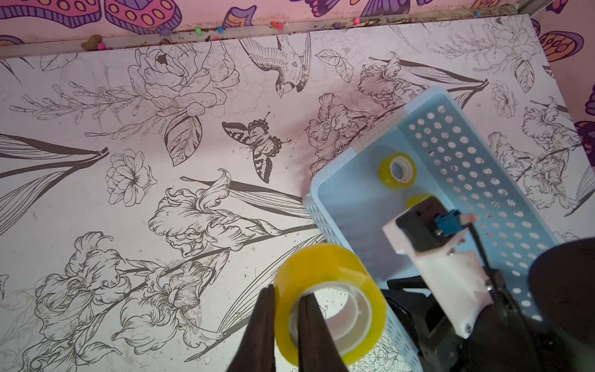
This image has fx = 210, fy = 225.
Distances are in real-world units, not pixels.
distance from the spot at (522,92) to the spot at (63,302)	29.0 inches
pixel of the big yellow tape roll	(332,267)
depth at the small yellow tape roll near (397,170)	12.2 inches
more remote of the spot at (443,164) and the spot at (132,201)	the spot at (443,164)
